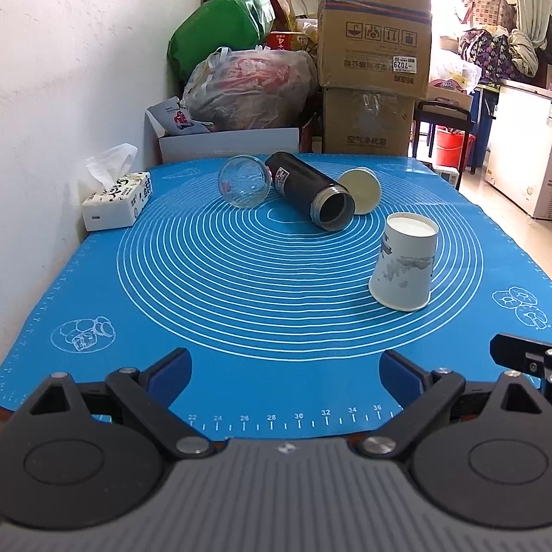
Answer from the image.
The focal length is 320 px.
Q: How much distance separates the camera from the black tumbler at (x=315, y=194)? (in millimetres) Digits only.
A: 396
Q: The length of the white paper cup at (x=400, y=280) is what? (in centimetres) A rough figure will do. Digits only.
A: 10
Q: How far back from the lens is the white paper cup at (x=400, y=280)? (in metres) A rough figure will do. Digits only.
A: 0.28
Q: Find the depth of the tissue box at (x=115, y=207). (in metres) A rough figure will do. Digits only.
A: 0.43
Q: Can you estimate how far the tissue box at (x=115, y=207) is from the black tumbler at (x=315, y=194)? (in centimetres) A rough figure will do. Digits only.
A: 30
